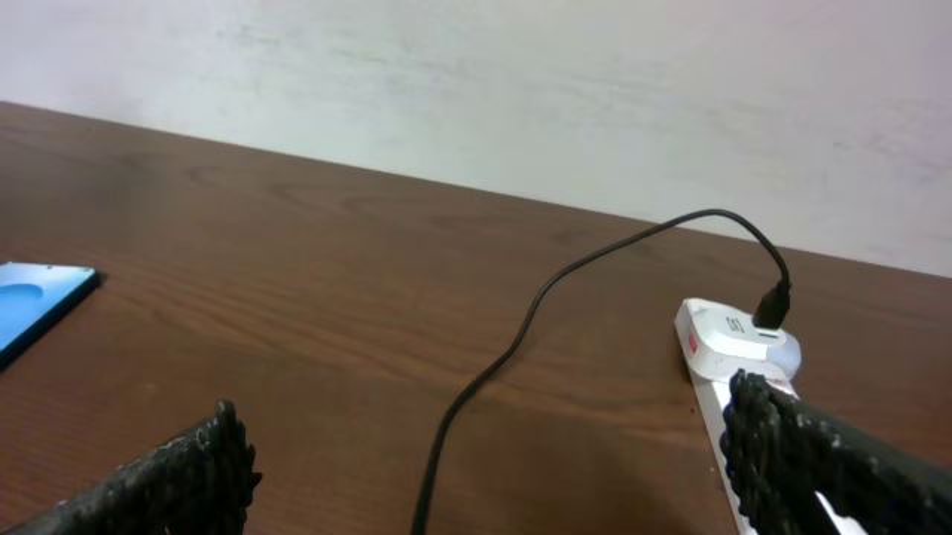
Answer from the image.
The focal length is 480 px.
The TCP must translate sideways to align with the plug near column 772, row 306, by 0.204m right.
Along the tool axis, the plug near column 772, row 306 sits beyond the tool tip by 0.215m.
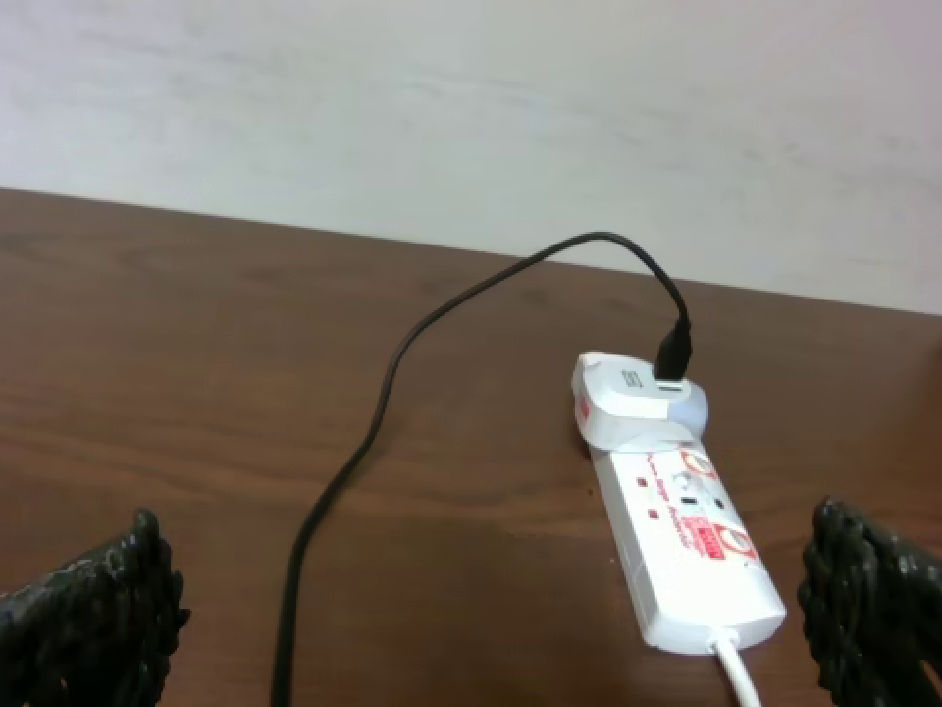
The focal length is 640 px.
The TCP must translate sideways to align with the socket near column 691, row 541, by 0.100m right.
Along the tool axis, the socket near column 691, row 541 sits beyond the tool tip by 0.165m.
